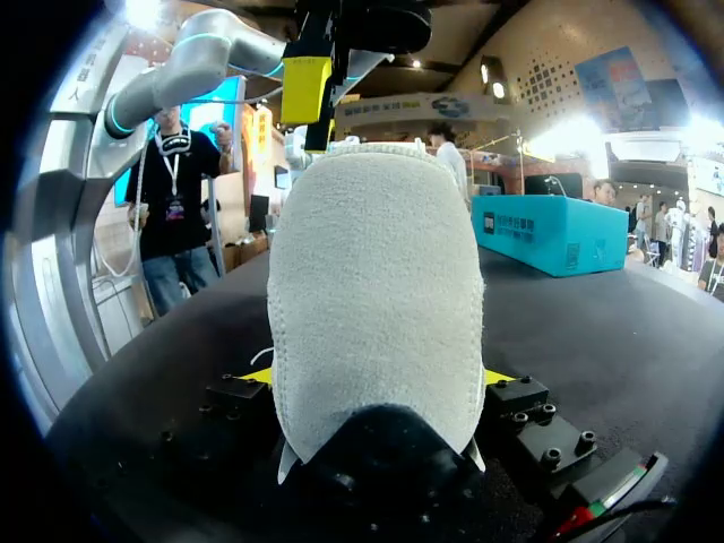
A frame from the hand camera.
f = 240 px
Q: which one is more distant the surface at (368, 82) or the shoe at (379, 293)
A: The surface at (368, 82)
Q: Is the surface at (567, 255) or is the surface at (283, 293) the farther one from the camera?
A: The surface at (567, 255)
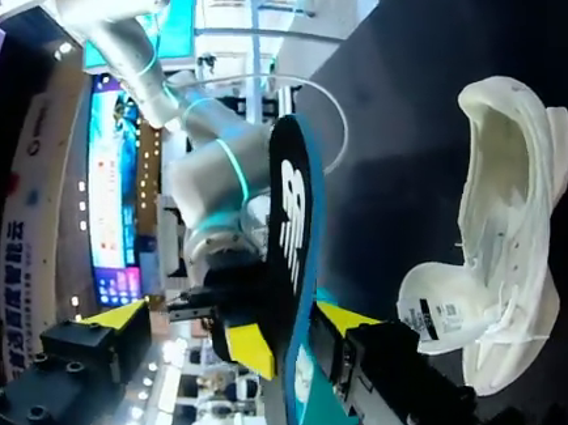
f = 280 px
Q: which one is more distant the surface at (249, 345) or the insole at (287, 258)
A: The surface at (249, 345)
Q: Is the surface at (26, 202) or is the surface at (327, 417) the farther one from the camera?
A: The surface at (26, 202)
